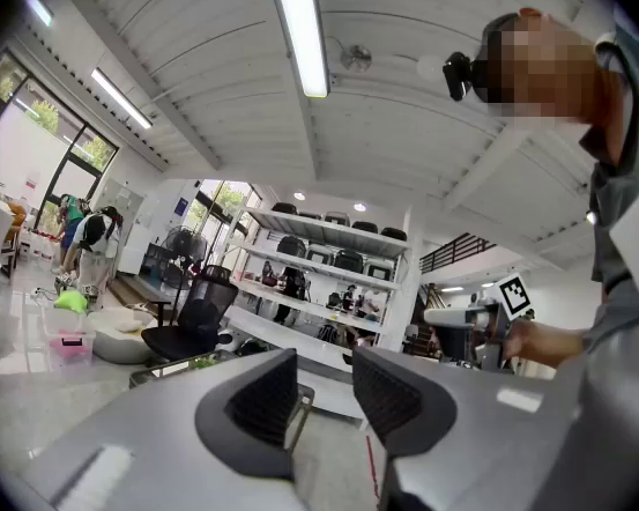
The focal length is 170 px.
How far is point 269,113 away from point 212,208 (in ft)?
15.601

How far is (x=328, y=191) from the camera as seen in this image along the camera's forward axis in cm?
246.6

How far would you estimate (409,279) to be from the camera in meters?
1.563

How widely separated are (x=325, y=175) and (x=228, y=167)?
181.2 centimetres

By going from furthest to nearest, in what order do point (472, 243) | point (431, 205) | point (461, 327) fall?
point (472, 243)
point (431, 205)
point (461, 327)

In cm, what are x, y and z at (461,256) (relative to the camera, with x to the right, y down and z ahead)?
(445.8, -2.1, 458.2)

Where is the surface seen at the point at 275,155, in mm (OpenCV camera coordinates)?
(-657, -1509, 2395)

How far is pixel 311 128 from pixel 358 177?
1.006m

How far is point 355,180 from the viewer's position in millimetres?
2416

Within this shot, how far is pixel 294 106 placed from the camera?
133.4cm

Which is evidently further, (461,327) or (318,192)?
(318,192)

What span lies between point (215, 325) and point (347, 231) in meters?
1.415

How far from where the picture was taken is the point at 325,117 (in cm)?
159.0

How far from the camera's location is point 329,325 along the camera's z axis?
3.060 metres

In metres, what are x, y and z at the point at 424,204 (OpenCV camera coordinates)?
(1.468, -0.732, 2.186)

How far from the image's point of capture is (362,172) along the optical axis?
2304mm

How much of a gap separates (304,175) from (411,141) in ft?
5.032

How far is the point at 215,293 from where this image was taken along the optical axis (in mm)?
1486

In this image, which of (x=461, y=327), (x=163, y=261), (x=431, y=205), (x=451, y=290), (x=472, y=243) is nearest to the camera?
(x=461, y=327)

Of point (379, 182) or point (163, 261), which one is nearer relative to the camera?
point (379, 182)

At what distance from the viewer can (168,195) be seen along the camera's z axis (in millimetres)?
3405

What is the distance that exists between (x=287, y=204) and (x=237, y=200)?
5734 mm

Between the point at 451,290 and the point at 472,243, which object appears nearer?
the point at 472,243
